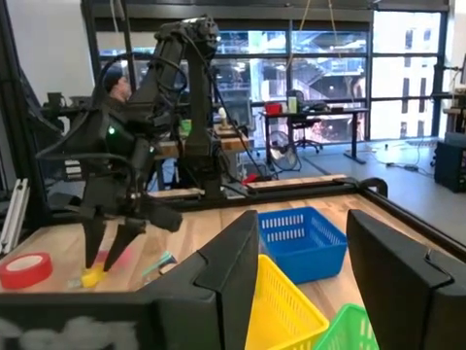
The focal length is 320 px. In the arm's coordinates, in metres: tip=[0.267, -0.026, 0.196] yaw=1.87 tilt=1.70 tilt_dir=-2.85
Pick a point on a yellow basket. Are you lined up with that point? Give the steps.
Yellow basket: pixel (288, 325)
Going straight down, the gripper lands: below the picture
Gap right in the picture ≈ -0.014 m
Gap up in the picture ≈ 0.199 m
Picture right, in the arm's axes = (cos(yaw), sin(yaw)) = (cos(1.87), sin(1.87)) = (-0.295, 0.956)
Picture up, in the arm's axes = (-sin(yaw), cos(yaw)) = (-0.956, -0.295)
Move = gap right × picture right + gap up × picture up = -0.014 × (-0.295, 0.956) + 0.199 × (-0.956, -0.295) = (-0.186, -0.072) m
New position = tip + move = (0.267, -0.026) + (-0.186, -0.072) = (0.081, -0.098) m
Length of the move = √((-0.186)² + (-0.072)²) = 0.199 m
Lined up (within 0.02 m)? 0.199 ≥ 0.02, so no
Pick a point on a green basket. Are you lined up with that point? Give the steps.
Green basket: pixel (349, 335)
Going straight down, the gripper lands: below the picture
Gap right in the picture ≈ 0.044 m
Gap up in the picture ≈ 0.155 m
Picture right, in the arm's axes = (cos(yaw), sin(yaw)) = (cos(1.87), sin(1.87)) = (-0.295, 0.956)
Picture up, in the arm's axes = (-sin(yaw), cos(yaw)) = (-0.956, -0.295)
Move = gap right × picture right + gap up × picture up = 0.044 × (-0.295, 0.956) + 0.155 × (-0.956, -0.295) = (-0.161, -0.004) m
New position = tip + move = (0.267, -0.026) + (-0.161, -0.004) = (0.106, -0.030) m
Length of the move = √((-0.161)² + (-0.004)²) = 0.161 m
Lined up (within 0.02 m)? 0.161 ≥ 0.02, so no
